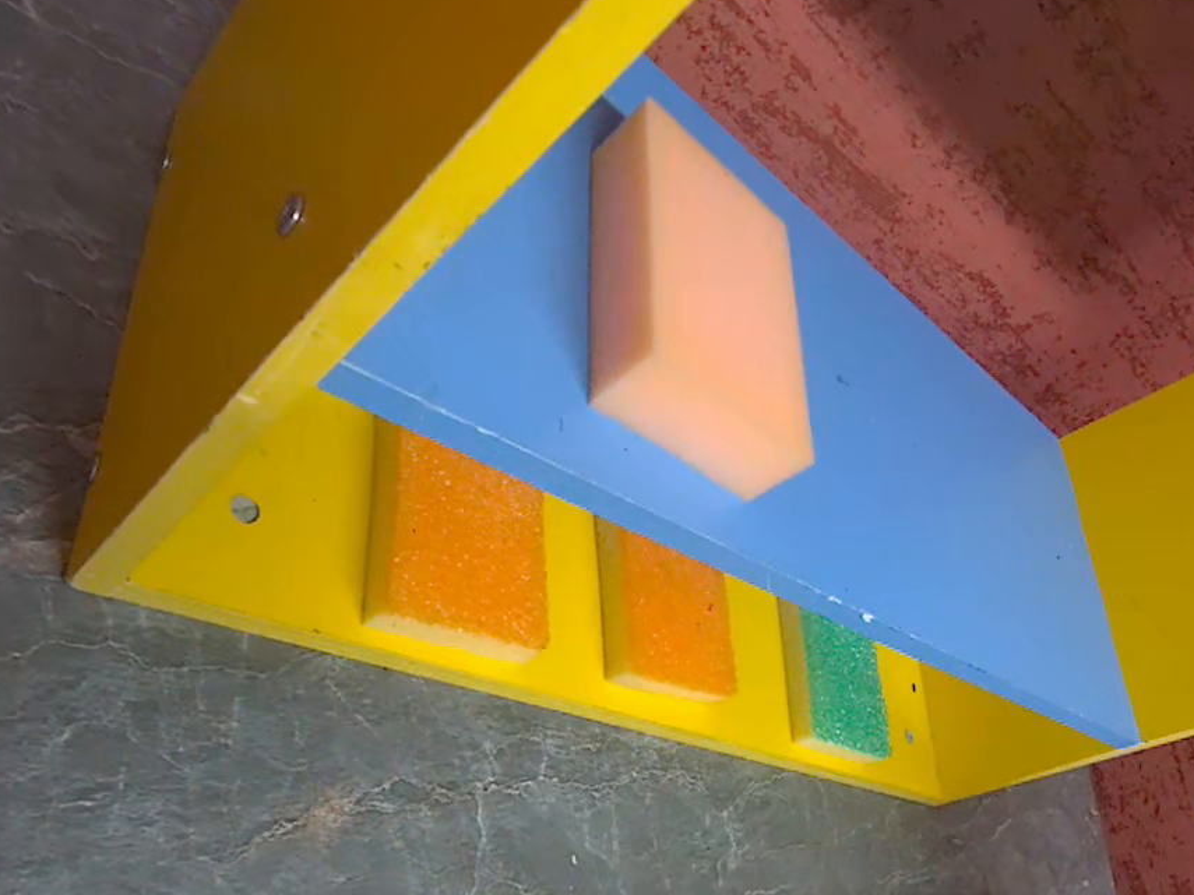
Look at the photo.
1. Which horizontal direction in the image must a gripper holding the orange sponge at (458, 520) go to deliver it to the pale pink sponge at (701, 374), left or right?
right
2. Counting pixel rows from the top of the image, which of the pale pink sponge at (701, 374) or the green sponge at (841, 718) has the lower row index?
the pale pink sponge
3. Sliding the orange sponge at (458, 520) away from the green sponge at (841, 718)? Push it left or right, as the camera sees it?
left
